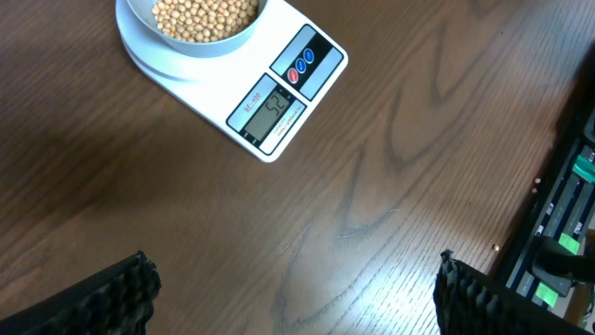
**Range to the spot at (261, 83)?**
310mm

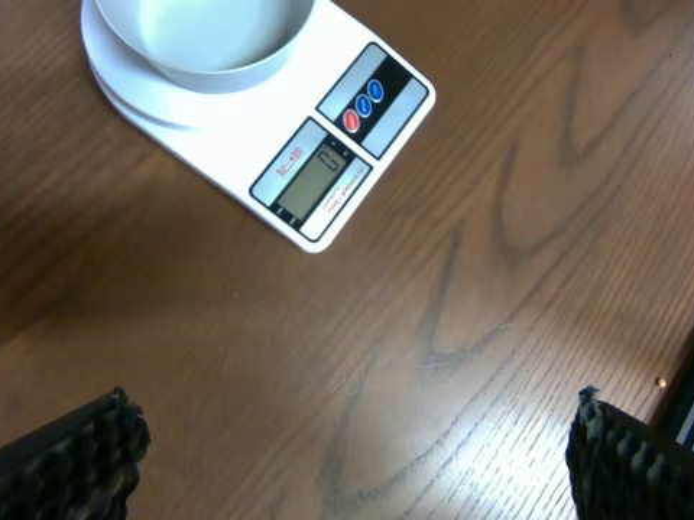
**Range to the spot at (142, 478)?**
288mm

